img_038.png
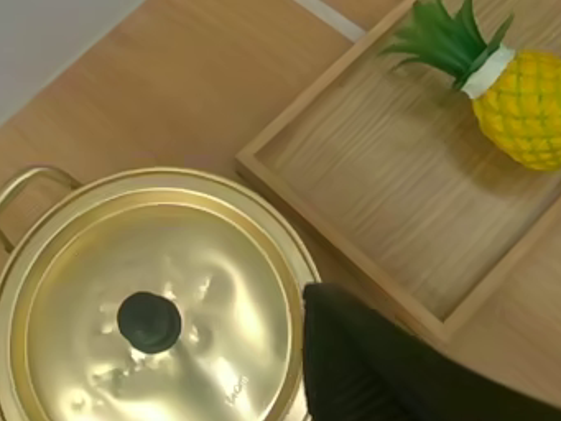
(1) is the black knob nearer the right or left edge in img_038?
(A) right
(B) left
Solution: B
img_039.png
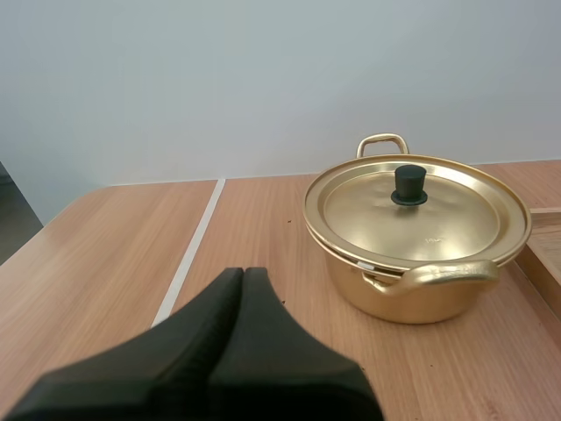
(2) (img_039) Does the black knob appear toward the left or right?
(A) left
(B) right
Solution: B
